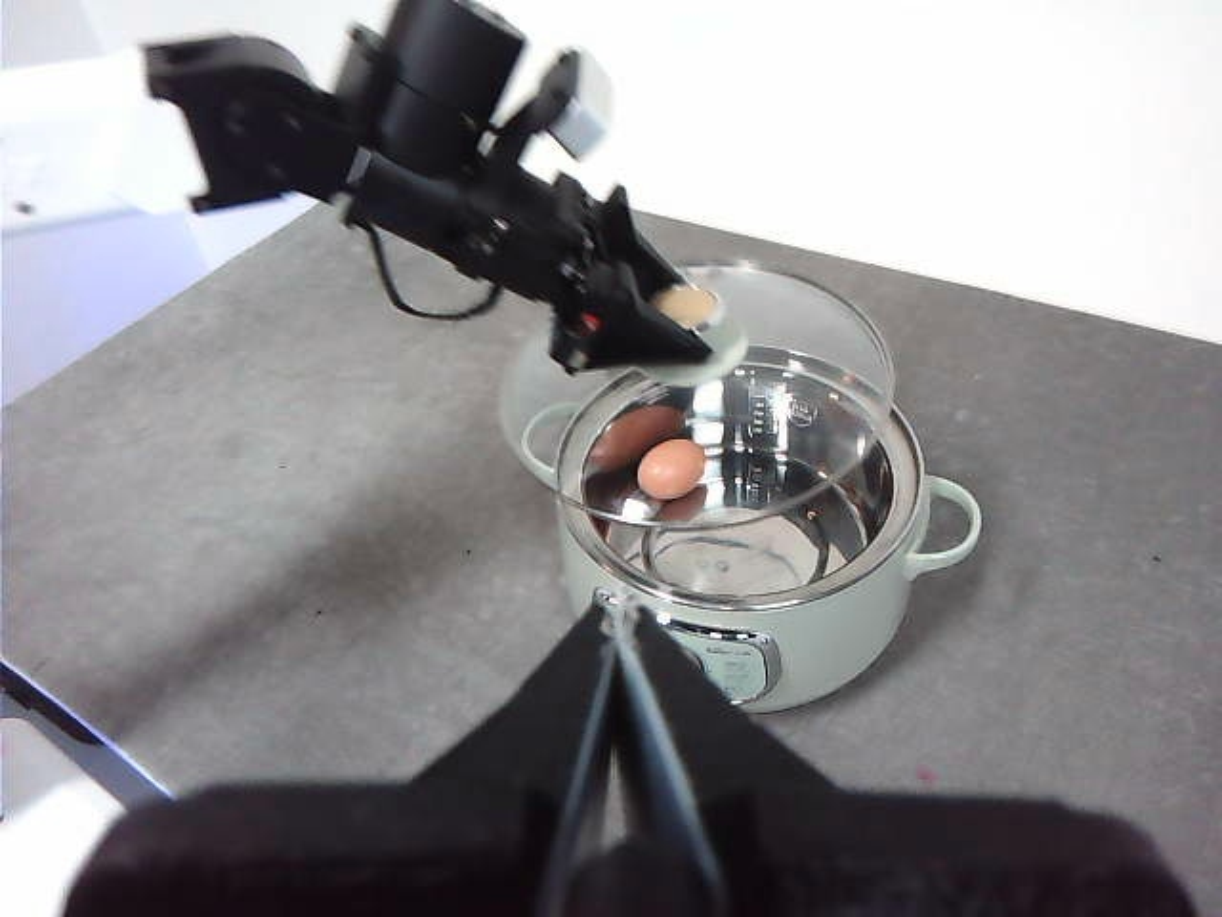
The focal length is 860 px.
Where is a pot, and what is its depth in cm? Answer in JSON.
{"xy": [841, 612], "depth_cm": 50.0}
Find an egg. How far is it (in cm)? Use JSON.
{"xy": [669, 469], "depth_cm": 63.1}
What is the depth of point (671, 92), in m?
0.92
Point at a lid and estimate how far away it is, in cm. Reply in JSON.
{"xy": [783, 409], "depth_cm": 62.0}
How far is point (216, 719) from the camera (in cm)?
61.0
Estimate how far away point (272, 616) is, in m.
0.67
